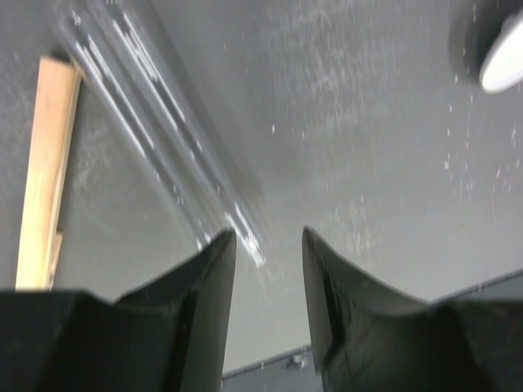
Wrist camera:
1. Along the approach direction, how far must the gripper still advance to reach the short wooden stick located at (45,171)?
About 0.5 inches along the axis.
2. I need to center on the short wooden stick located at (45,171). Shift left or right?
I'd say left.
